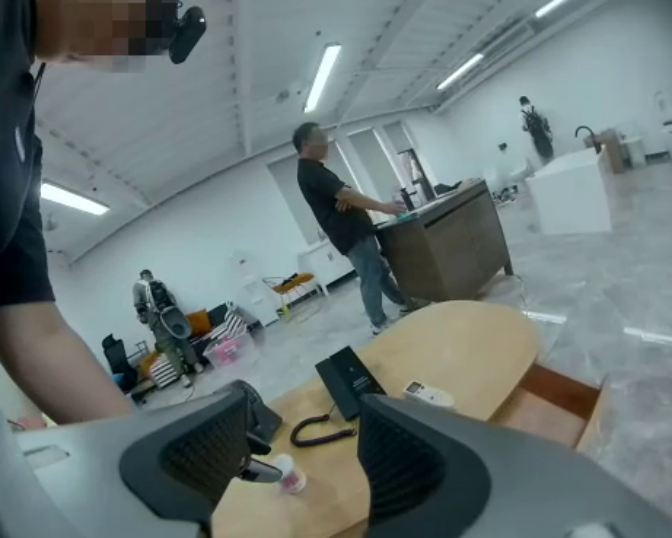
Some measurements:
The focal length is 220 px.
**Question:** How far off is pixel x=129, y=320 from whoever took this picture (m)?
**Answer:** about 2.66 m

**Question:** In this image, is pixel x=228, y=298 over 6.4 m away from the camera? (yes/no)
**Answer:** no

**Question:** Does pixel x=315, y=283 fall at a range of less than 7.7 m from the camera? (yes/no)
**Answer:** yes

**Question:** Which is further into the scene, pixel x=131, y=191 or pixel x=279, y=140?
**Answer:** pixel x=279, y=140

